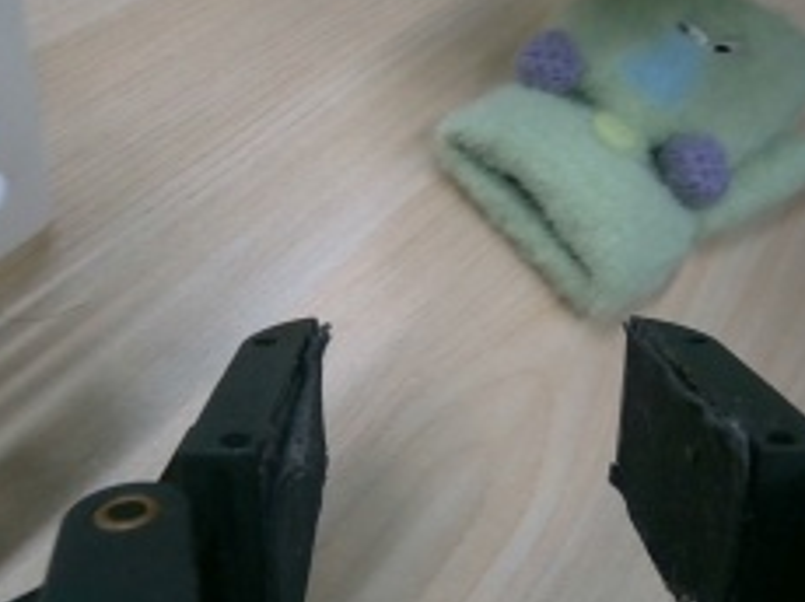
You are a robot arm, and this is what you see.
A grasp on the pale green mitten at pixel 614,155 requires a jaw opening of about 6 centimetres.
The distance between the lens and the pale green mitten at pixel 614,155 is 17 centimetres.
